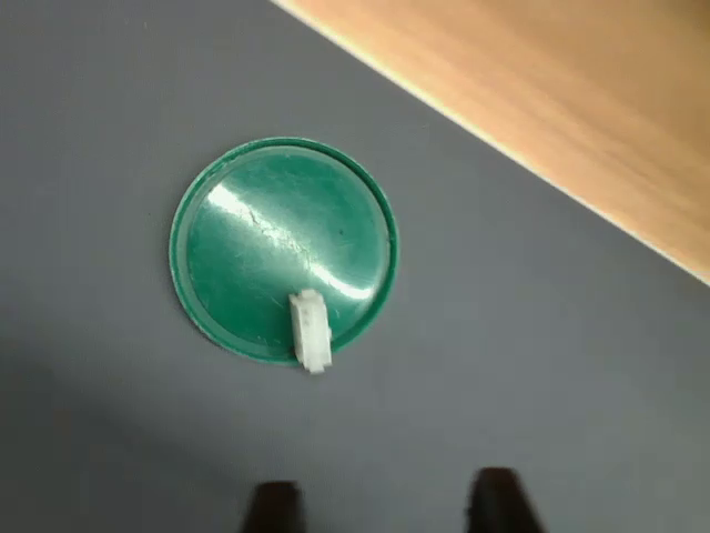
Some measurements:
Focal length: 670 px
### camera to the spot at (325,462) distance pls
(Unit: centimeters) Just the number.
27.0

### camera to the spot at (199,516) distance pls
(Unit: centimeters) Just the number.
25.9

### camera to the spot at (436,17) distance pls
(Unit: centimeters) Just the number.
28.4

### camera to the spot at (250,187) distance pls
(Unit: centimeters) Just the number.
26.3

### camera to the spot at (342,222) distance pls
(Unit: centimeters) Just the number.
27.1

